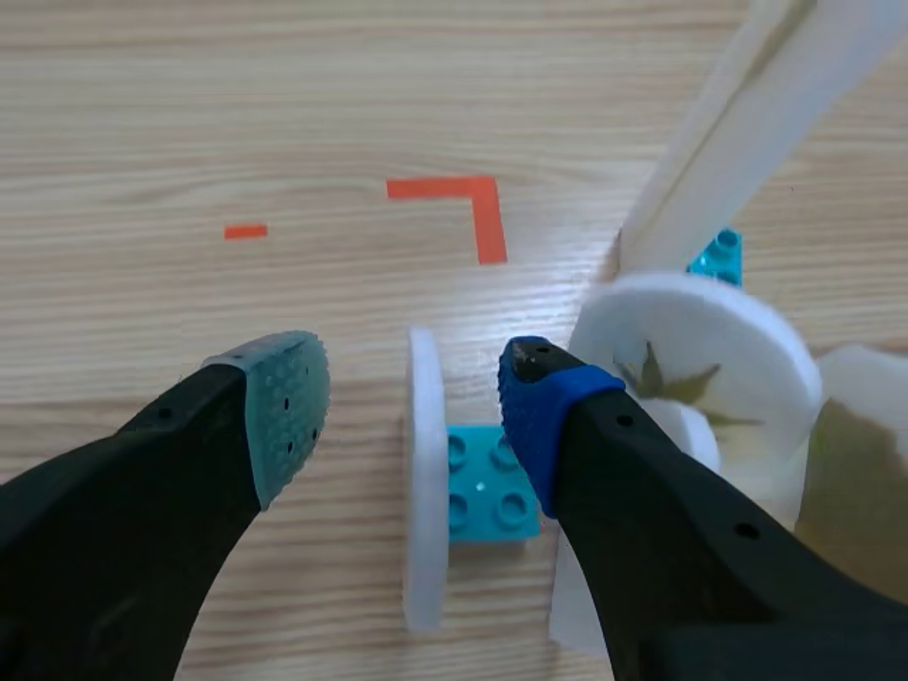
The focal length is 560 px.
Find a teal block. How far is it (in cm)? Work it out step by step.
Pixel: (490, 493)
Edge pixels: (493, 426), (493, 541)
Apparent span = 541 - 426 = 115 px
Actual span ≈ 3.2 cm
Distance = focal length * actual span / apparent span = 560 * 3.2 / 115 = 15.6 cm
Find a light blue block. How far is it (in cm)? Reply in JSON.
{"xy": [720, 258], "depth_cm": 18.4}
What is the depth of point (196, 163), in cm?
21.8
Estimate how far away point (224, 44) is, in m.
0.24
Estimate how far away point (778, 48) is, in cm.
11.7
